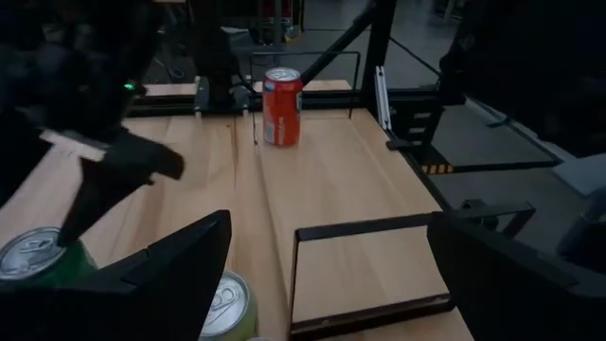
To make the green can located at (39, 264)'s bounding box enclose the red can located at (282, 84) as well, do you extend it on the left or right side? right
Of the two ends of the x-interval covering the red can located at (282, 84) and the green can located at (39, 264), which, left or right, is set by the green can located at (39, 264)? left
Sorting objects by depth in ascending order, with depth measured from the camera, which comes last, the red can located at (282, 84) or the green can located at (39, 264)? the red can
